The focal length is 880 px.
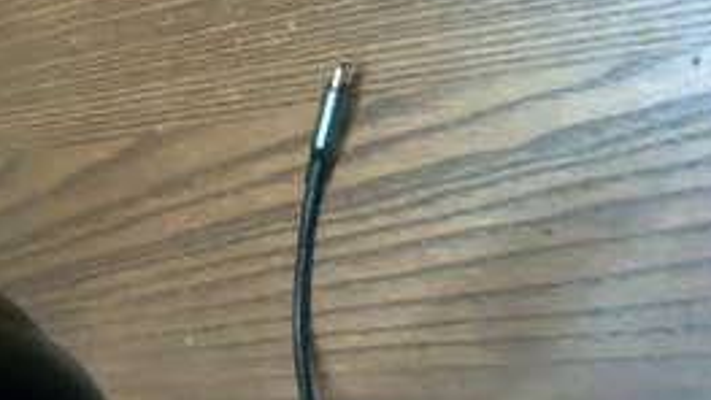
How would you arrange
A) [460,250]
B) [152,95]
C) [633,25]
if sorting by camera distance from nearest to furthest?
[633,25] < [460,250] < [152,95]

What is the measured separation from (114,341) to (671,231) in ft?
0.690

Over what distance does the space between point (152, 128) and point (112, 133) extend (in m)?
0.022

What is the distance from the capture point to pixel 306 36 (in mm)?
307

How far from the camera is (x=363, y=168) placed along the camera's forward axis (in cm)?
30.2

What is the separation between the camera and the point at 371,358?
0.305 meters

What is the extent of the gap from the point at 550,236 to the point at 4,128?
238 mm

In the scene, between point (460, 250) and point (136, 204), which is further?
point (136, 204)

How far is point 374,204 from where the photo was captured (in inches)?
11.83

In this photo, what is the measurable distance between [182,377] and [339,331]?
0.239 feet

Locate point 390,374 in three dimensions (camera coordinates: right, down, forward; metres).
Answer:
(0.010, 0.058, 0.303)

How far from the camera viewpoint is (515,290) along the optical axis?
283 mm

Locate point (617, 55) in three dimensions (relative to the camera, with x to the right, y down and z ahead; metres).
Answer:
(0.071, -0.041, 0.267)

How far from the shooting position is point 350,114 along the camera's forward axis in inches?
11.90

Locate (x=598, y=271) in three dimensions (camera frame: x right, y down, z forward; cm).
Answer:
(6.7, 2.0, 27.3)

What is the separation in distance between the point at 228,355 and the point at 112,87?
117 millimetres

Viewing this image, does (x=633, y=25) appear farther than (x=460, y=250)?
No

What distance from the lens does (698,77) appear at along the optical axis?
0.849ft

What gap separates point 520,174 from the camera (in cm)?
28.0

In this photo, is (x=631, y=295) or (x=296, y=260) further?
(x=296, y=260)

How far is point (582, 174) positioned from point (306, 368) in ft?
0.372

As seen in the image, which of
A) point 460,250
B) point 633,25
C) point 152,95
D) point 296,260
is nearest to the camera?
point 633,25

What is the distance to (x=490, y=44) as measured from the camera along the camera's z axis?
28.1cm
